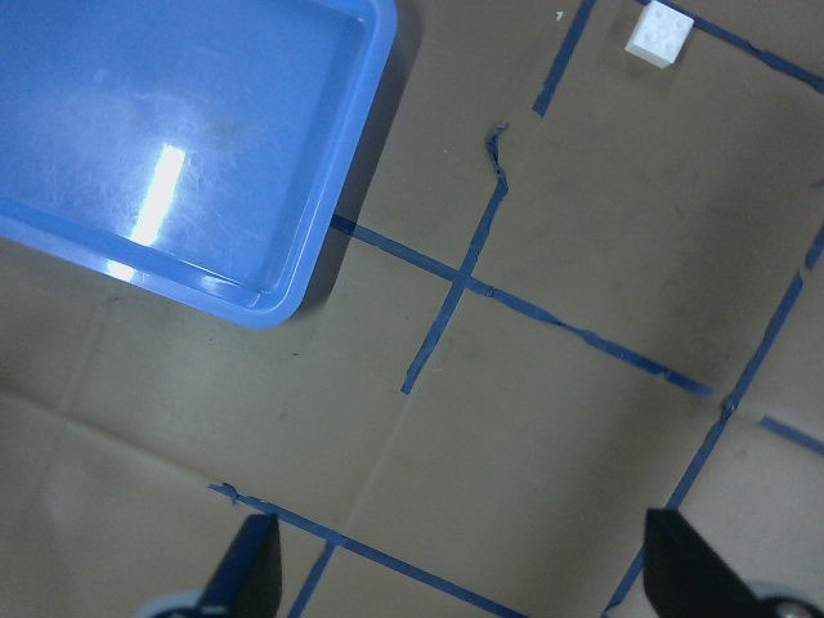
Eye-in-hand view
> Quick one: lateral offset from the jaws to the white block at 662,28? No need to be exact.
right: 0.16 m
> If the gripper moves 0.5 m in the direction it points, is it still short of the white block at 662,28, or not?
no
